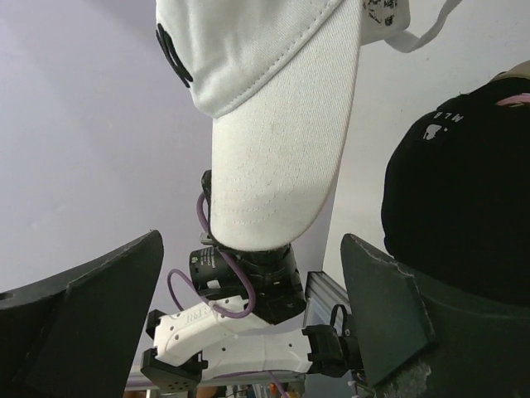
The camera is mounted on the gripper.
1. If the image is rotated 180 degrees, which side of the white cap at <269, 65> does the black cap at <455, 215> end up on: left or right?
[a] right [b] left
[b] left
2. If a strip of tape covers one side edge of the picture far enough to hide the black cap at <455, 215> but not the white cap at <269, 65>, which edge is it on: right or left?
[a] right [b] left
[a] right
